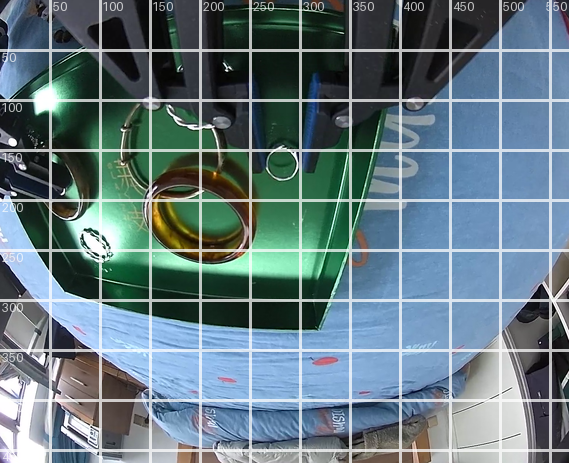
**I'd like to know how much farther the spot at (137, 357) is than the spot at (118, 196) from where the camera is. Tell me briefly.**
Just about 26.4 centimetres.

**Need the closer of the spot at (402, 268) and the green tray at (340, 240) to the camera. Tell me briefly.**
The closer one is the green tray at (340, 240).

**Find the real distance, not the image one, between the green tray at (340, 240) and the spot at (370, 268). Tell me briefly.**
About 6.7 centimetres apart.

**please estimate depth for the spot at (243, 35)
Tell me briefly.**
Around 8.3 centimetres.

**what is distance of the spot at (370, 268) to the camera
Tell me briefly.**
Estimated at 18.9 centimetres.

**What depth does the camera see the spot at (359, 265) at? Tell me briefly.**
Looks like 18.6 centimetres.

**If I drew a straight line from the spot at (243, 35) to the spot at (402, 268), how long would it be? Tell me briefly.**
21.1 centimetres or so.

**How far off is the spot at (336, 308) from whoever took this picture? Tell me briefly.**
Approximately 22.7 centimetres.

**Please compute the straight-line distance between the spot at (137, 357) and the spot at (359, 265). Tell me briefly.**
It's about 52.5 centimetres.

